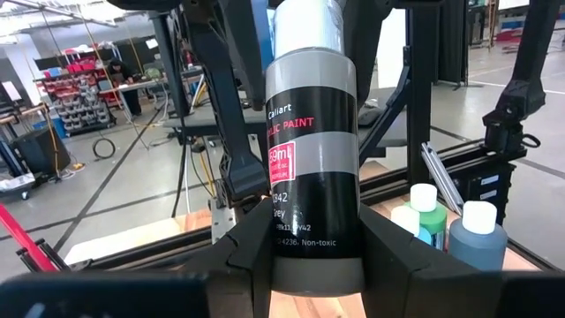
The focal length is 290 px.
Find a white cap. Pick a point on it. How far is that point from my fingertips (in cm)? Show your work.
Where the fingertips would meet: pixel (311, 211), depth ≈ 11.0 cm
White cap: pixel (479, 210), depth ≈ 27.9 cm
Forward = object depth − fingertip depth = 27.9 − 11.0 = 16.9 cm
Right of the fingertips ≈ 18.2 cm
Down from the fingertips ≈ 2.9 cm
Distance = √(forward² + right² + down²) = √(16.9² + 18.2² + 2.9²) = 25.0 cm
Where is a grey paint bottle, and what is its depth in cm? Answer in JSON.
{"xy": [478, 235], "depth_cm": 27.7}
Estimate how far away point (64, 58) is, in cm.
461.6
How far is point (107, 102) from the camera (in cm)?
520.5
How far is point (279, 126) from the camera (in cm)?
9.2
